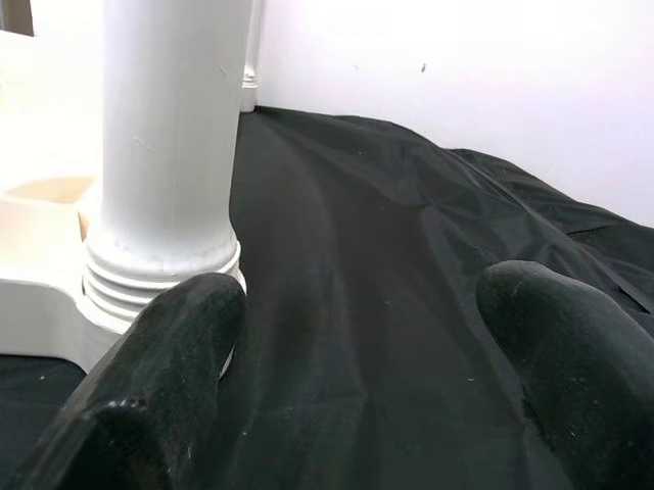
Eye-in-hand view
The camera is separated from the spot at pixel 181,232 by twelve centimetres.
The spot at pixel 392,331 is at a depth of nineteen centimetres.
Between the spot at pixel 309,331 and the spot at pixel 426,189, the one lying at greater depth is the spot at pixel 426,189.
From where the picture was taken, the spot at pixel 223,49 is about ten centimetres away.
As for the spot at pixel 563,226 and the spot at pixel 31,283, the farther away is the spot at pixel 563,226.
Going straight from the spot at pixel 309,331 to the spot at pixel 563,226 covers thirty-five centimetres.
